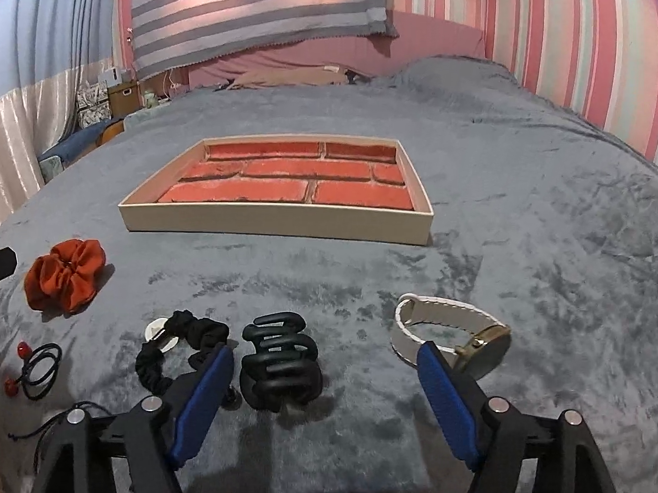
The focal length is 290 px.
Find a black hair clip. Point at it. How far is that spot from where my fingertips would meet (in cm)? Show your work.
Where the fingertips would meet: pixel (324, 351), depth ≈ 12.9 cm
Black hair clip: pixel (282, 369), depth ≈ 12.2 cm
Ahead = object depth − fingertip depth = 12.2 − 12.9 = -0.7 cm
Right of the fingertips ≈ -1.9 cm
Down from the fingertips ≈ 0.7 cm
Total distance = √(ahead² + right² + down²) = √((-0.7)² + (-1.9)² + 0.7²) = 2.1 cm
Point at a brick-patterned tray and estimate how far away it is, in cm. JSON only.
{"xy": [328, 186], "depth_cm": 34.7}
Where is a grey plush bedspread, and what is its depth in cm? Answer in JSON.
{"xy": [557, 230], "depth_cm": 26.8}
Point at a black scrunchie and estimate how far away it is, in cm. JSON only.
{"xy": [204, 334], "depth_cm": 15.5}
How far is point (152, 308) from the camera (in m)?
0.19
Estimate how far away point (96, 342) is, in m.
0.17
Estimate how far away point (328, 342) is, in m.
0.18
